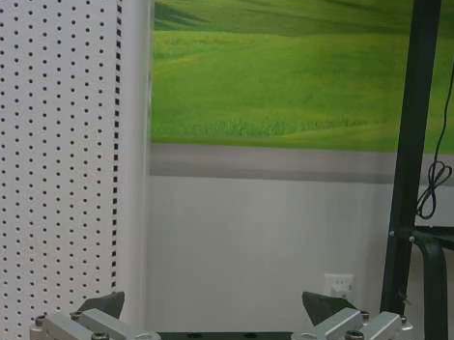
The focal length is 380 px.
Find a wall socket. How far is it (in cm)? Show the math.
Pixel: (338, 284)
Endpoints: (325, 287), (354, 287)
Size in pixels = 354 - 325 = 29 px
Physical size ≈ 8.2 cm
Depth = focal length × physical size / size in pixels = 380 × 8.2 / 29 = 107.4 cm
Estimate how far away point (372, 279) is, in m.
1.075
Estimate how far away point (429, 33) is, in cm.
85.4
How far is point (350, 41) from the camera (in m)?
0.987
